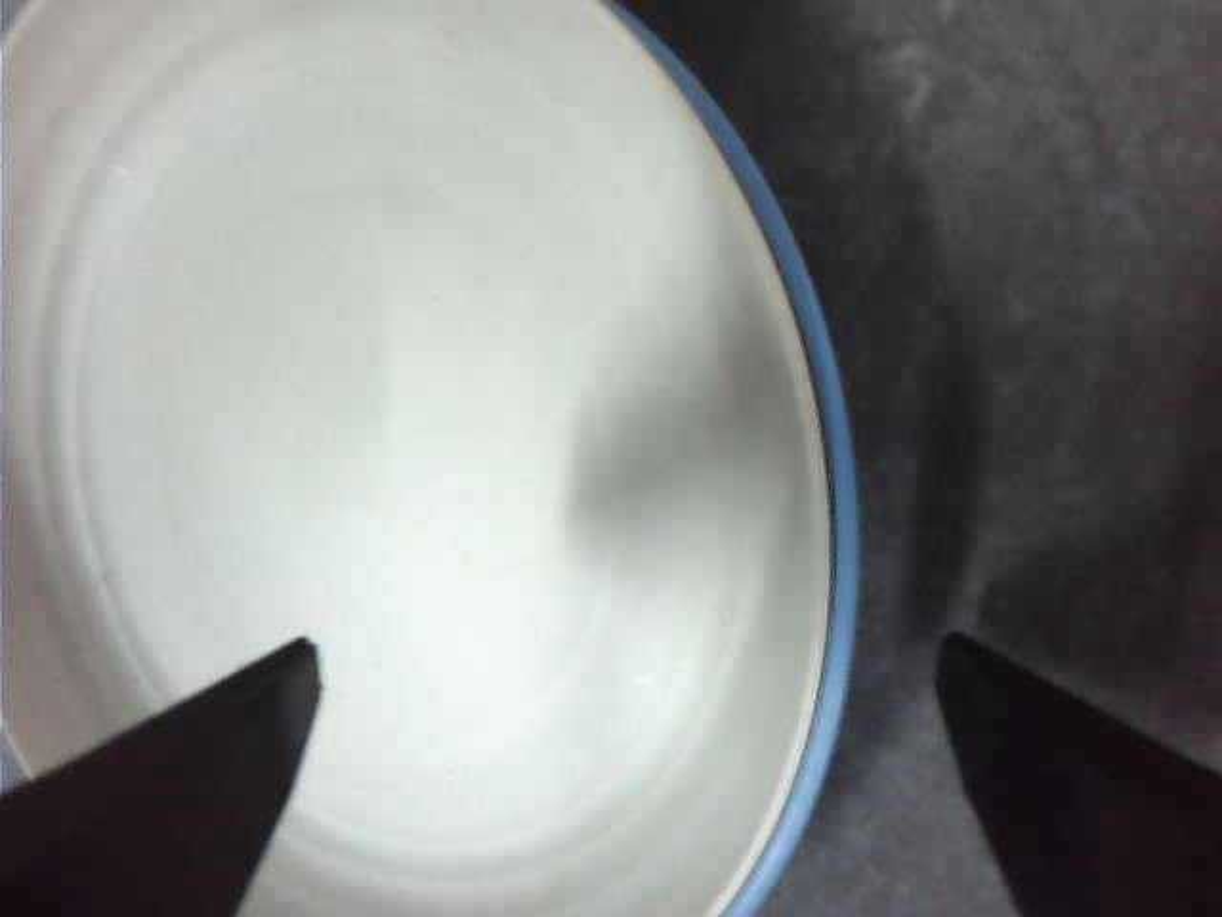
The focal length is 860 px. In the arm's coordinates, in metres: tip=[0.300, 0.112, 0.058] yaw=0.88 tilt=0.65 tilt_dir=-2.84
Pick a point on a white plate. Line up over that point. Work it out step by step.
White plate: at (405, 354)
Where the gripper would land: (724, 623)
Offset right in the image ≈ -0.068 m
Offset up in the image ≈ 0.048 m
Image right, in the arm's axes = (cos(yaw), sin(yaw)) = (cos(0.88), sin(0.88)) = (0.637, 0.771)
Image up, in the arm's axes = (-sin(yaw), cos(yaw)) = (-0.771, 0.637)
Move = offset right × image right + offset up × image up = -0.068 × (0.637, 0.771) + 0.048 × (-0.771, 0.637) = (-0.080, -0.022) m
Goal = tip + move = (0.300, 0.112) + (-0.080, -0.022) = (0.220, 0.090) m
Distance to move = √((-0.080)² + (-0.022)²) = 0.083 m
Lined up already (within 0.02 m)? 0.083 ≥ 0.02, so no
